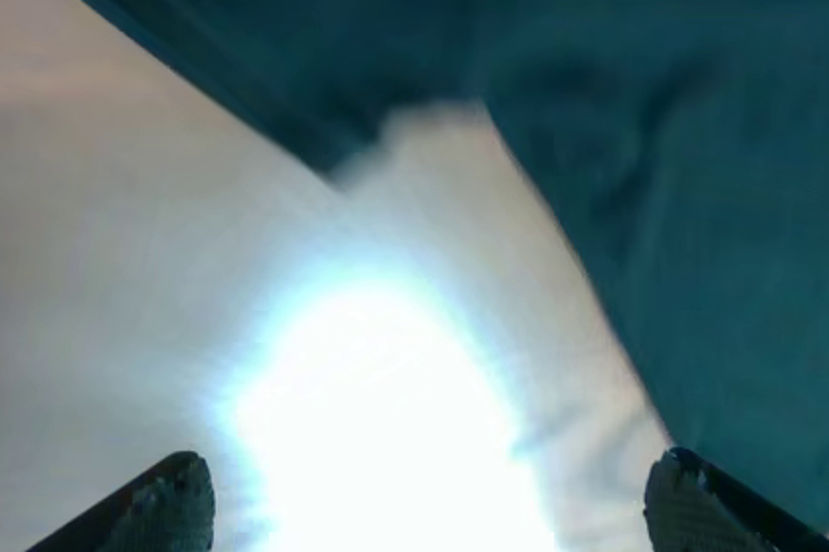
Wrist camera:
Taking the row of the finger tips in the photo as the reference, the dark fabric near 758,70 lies above it.
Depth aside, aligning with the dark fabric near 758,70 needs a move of 141 millimetres to the right and 23 millimetres up.
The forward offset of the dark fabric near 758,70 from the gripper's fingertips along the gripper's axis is 212 millimetres.
